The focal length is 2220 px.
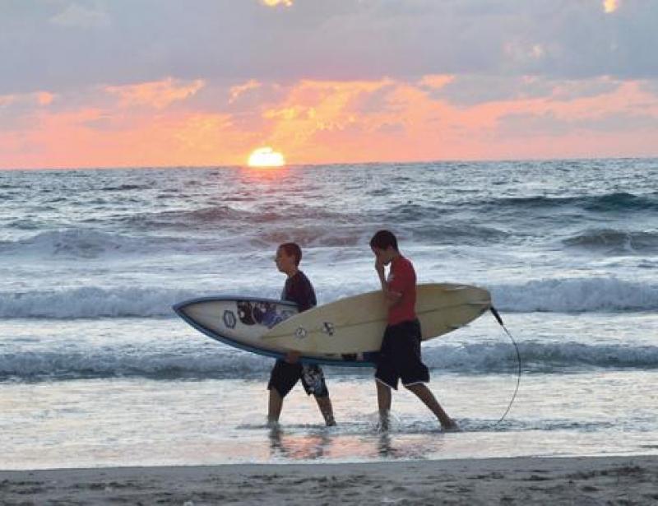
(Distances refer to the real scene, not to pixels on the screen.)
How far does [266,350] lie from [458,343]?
7326 millimetres

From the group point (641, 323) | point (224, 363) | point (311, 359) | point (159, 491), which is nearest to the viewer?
point (159, 491)

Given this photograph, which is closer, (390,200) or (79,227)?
(79,227)

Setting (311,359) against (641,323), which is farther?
(641,323)

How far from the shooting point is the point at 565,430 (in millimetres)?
16422

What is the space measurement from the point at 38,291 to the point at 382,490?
79.5 ft

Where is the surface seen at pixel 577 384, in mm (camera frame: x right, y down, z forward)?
(2347, 1241, 20953)

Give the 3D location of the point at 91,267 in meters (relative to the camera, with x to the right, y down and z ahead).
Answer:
(-4.95, 0.31, 46.31)

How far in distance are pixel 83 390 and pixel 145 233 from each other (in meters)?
38.3

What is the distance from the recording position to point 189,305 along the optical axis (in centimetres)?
1845

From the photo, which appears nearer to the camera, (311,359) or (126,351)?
(311,359)

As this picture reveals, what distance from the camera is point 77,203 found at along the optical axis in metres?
79.6

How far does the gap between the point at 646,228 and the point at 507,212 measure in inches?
288

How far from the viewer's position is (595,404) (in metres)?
18.7

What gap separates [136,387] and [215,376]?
153 cm

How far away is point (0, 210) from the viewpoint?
7525 cm

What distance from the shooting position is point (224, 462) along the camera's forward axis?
563 inches

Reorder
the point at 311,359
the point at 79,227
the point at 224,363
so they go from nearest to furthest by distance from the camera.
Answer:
the point at 311,359 → the point at 224,363 → the point at 79,227

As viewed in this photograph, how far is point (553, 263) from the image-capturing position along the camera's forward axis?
146ft

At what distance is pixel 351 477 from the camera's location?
39.8 feet

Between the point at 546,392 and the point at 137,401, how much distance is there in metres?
3.74

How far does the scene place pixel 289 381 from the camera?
56.4ft

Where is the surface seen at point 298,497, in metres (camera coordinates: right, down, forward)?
(-0.15, 1.22, 11.10)
